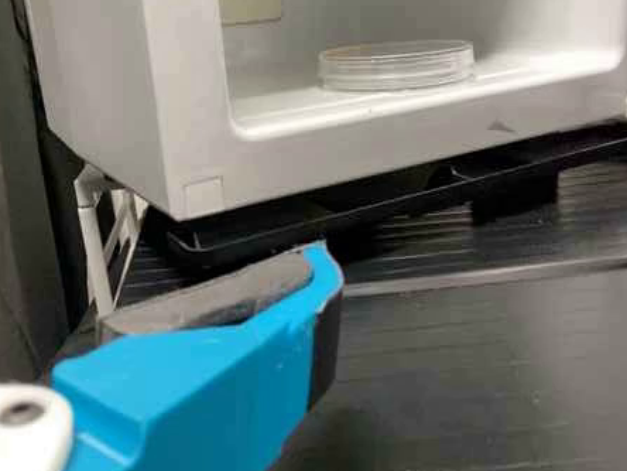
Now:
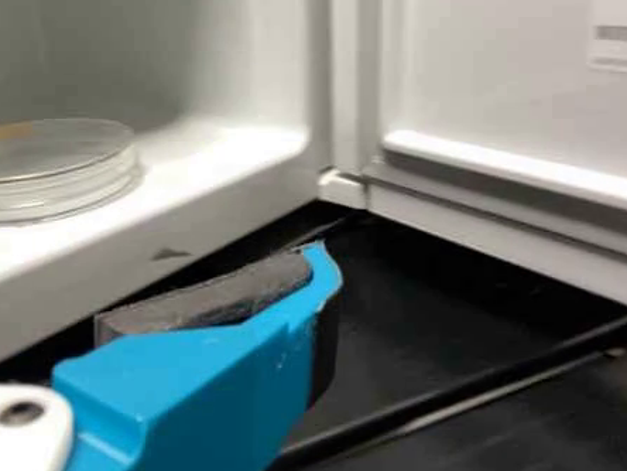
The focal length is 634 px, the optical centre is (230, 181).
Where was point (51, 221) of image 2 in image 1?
[411, 91]
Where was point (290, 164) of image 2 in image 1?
[600, 83]
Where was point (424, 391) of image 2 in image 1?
out of view
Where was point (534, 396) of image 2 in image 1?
out of view
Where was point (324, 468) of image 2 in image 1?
out of view
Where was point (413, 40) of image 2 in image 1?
out of view
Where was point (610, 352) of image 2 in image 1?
out of view
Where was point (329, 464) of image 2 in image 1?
out of view
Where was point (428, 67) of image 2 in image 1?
out of view
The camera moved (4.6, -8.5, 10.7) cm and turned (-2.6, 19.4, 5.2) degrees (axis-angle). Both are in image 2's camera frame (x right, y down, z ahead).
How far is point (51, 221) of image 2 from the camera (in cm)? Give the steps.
Match in image 1: (411, 91)
Lens distortion: small
With the camera's turn undone = (411, 91) rotated by (2.6, -19.4, -5.2) degrees = (182, 59)
Shift in y = 59 − 221 = -162 px
Pixels from centre = 59 − 181 = -122 px
Depth = (focal length × move down − pixels from centre × move ahead) ÷ shift = (634 × (-8.5) − (-122) × 10.7) ÷ (-162) = (-5389 − (-1305.4)) ÷ (-162) = -4083.6 ÷ (-162) = 25.2 cm
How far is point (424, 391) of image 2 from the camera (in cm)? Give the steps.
Match in image 1: out of view, so can't triangulate
Estimated depth ≈ 24.1 cm
